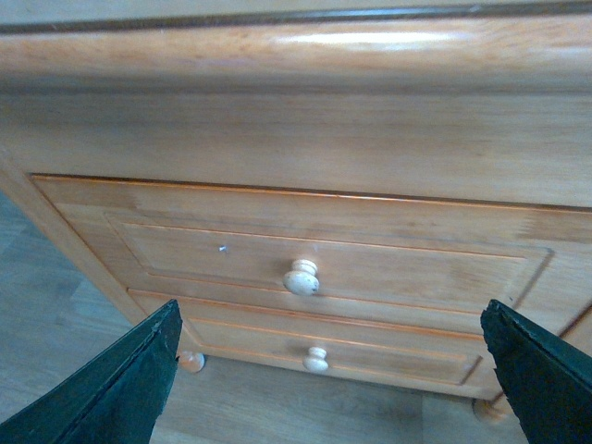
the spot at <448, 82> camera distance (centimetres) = 13.3
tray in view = False
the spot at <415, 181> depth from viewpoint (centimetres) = 18.2
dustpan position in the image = No dustpan in this image
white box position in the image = Not visible
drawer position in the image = <388, 263>
